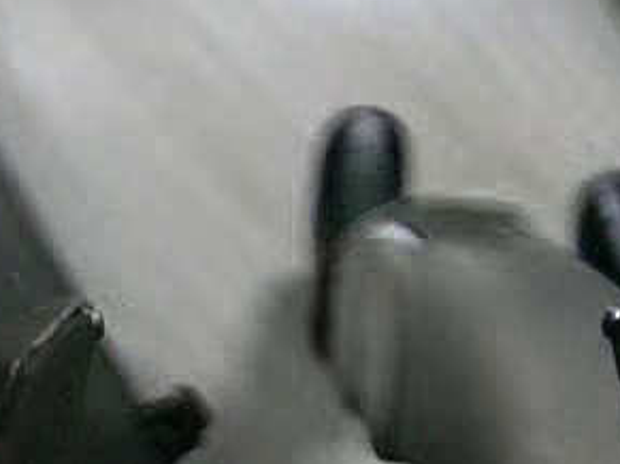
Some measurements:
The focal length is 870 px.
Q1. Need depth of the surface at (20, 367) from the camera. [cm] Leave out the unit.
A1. 8.4

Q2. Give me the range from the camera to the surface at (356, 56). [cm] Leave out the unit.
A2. 62.1

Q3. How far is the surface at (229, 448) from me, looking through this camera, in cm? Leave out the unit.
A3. 62.7

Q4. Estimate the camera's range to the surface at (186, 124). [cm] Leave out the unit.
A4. 61.1

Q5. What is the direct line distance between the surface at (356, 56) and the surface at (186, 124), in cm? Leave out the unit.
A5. 13.1

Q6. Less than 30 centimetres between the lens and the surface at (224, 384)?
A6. nope

